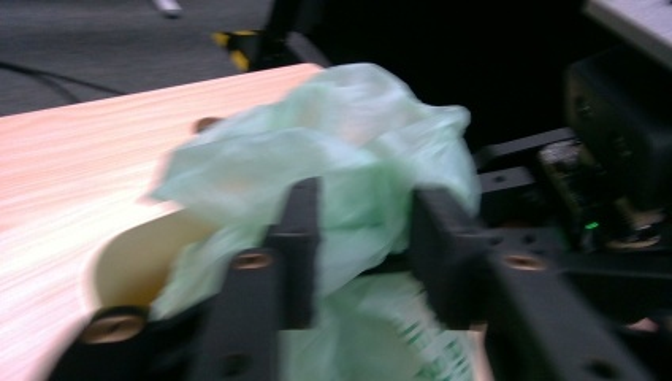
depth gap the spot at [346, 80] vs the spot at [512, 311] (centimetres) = 9.5
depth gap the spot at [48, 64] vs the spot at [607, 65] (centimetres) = 101.5
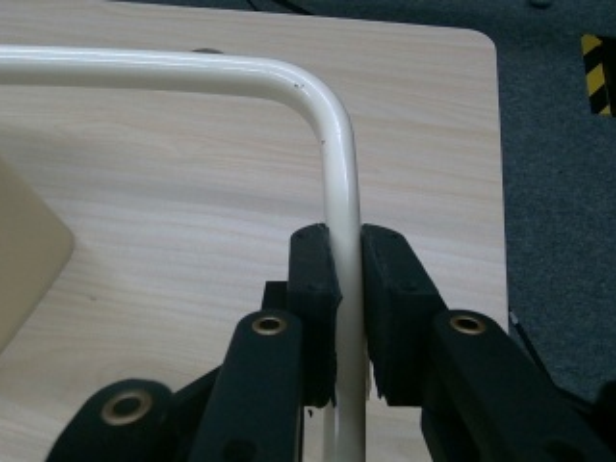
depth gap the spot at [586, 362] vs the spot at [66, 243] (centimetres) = 56.0
